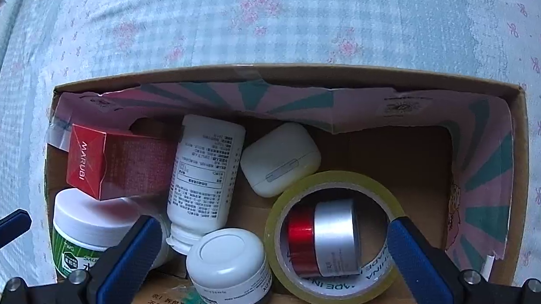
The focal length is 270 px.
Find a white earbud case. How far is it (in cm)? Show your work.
Pixel: (281, 159)
Endpoints: (247, 180), (312, 139)
Size in the image = √((312 - 247)² + (180 - 139)²) = 77 px
True size ≈ 5.6 cm
Distance = focal length · true size / size in the image = 270 · 5.6 / 77 = 19.6 cm
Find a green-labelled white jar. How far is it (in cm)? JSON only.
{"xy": [83, 237], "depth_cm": 13.1}
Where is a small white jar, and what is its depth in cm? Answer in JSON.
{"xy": [228, 270], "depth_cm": 14.7}
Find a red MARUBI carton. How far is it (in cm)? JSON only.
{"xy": [115, 165], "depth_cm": 13.7}
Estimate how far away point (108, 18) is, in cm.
27.7
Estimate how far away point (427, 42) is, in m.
0.182
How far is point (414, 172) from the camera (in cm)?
17.6
